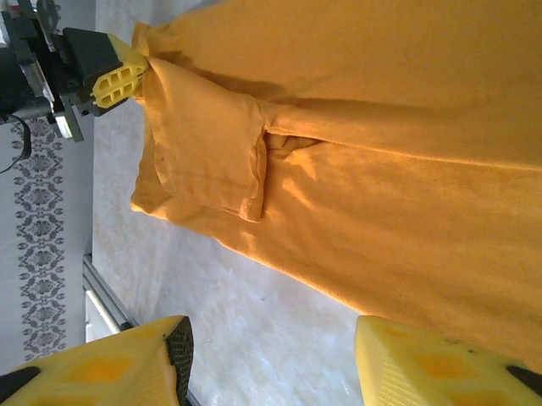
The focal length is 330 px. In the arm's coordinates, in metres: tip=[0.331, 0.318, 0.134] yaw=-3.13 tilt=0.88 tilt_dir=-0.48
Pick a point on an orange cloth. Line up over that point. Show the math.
Orange cloth: pixel (351, 141)
Going straight down, the gripper lands at: (436, 260)
Gap right in the image ≈ -0.047 m
Gap up in the image ≈ 0.066 m
Image right, in the arm's axes = (cos(yaw), sin(yaw)) = (cos(-3.13), sin(-3.13)) = (-1.000, -0.012)
Image up, in the arm's axes = (-sin(yaw), cos(yaw)) = (0.012, -1.000)
Move = gap right × image right + gap up × image up = -0.047 × (-1.000, -0.012) + 0.066 × (0.012, -1.000) = (0.048, -0.065) m
Goal = tip + move = (0.331, 0.318) + (0.048, -0.065) = (0.379, 0.253) m
Length of the move = √(0.048² + (-0.065)²) = 0.081 m
Lined up before the move (within 0.02 m)? 0.081 ≥ 0.02, so no
